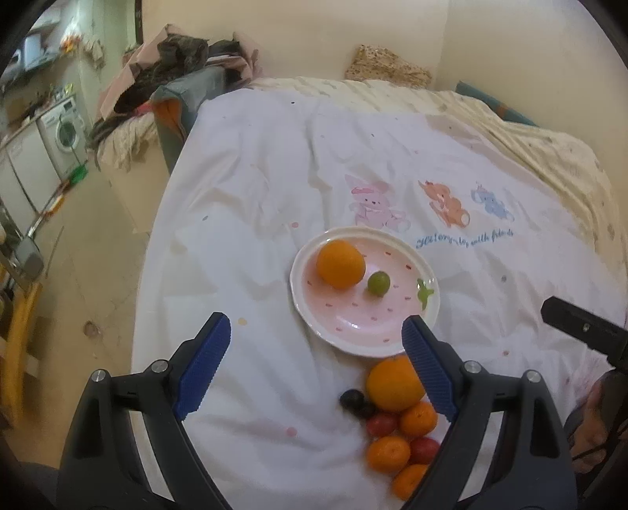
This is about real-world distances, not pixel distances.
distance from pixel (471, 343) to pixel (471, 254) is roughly 175 mm
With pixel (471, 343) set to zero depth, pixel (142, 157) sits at 310 mm.
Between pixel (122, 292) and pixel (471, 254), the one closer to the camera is pixel (471, 254).
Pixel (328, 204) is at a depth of 405 mm.
